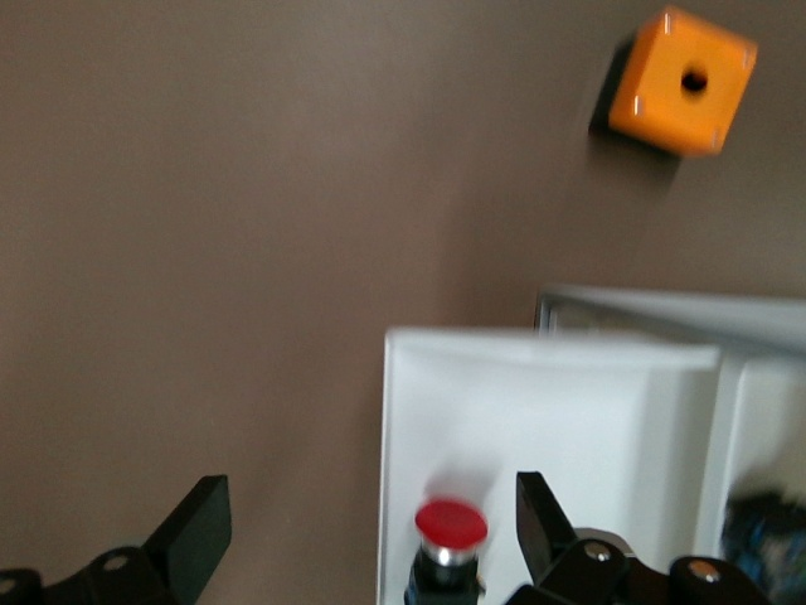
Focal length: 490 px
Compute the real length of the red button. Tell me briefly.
Best guess, 0.036 m.

